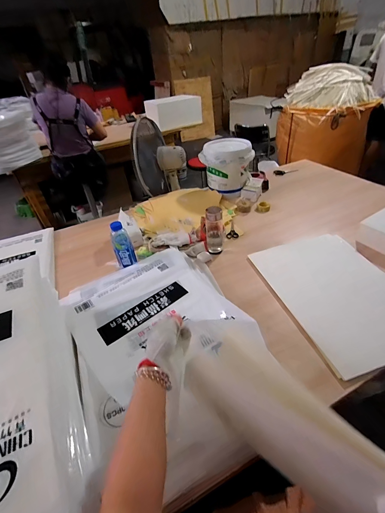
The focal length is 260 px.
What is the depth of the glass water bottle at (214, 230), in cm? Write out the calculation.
Opposite edges: (213, 206), (216, 254)
Actual size across the view ≈ 18.7 cm
Apparent size = √((216 − 213)² + (254 − 206)²) = 48 px
Distance from the camera = focal length × actual size / apparent size = 260 × 18.7 / 48 = 101.3 cm
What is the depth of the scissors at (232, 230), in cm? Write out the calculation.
Opposite edges: (232, 220), (232, 238)
Actual size across the view ≈ 8.2 cm
Apparent size = 238 − 220 = 18 px
Distance from the camera = focal length × actual size / apparent size = 260 × 8.2 / 18 = 118.4 cm
